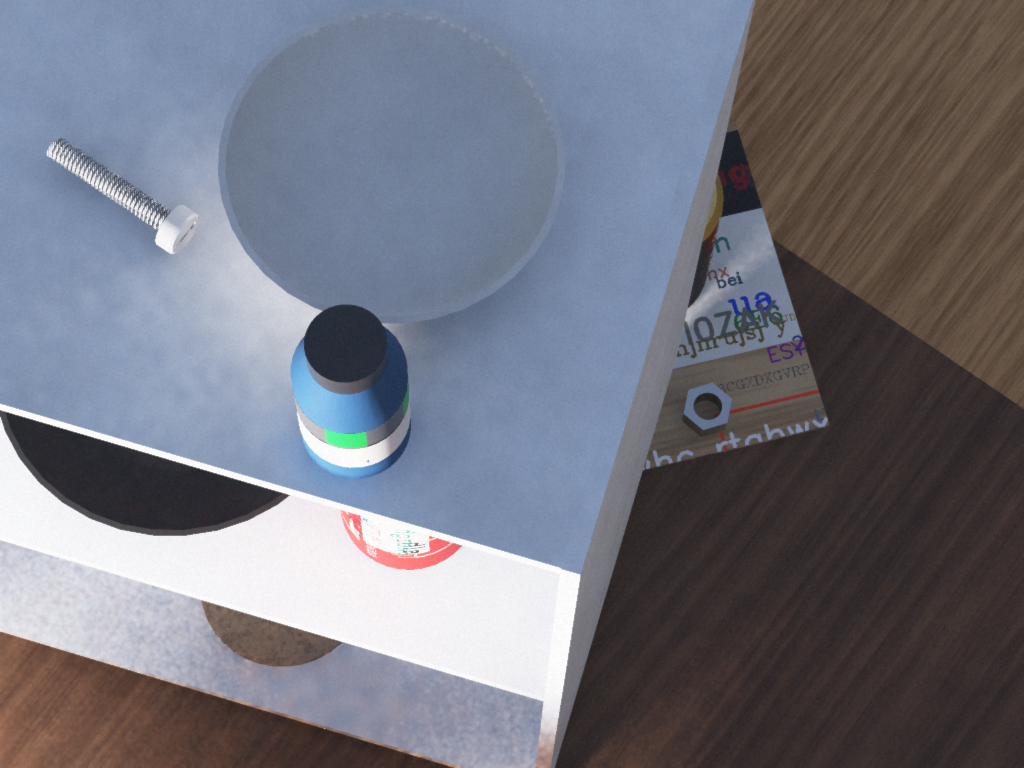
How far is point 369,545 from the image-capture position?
122.3 cm

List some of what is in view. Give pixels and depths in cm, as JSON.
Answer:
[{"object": "nut", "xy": [711, 396], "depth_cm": 152.1}, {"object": "bottle", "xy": [351, 392], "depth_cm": 94.8}]

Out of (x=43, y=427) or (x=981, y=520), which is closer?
(x=43, y=427)

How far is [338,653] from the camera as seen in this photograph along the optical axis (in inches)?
57.79

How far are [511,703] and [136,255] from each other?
0.490 m

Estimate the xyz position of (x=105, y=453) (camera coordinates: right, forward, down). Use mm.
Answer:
(-195, 1259, 33)

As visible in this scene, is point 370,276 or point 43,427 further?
point 43,427

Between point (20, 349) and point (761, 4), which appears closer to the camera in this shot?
point (20, 349)

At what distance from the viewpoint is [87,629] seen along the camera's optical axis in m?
1.470

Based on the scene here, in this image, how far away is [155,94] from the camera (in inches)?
42.43

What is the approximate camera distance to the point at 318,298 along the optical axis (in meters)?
1.019

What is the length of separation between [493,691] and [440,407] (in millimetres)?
457

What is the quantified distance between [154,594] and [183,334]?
46.1 centimetres

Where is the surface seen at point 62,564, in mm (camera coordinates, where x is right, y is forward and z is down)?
(-253, 1482, 102)

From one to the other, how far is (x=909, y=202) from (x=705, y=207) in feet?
3.357

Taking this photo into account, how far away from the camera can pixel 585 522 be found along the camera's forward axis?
1.020 meters

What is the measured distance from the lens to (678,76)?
1.084m

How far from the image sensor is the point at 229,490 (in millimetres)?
1247
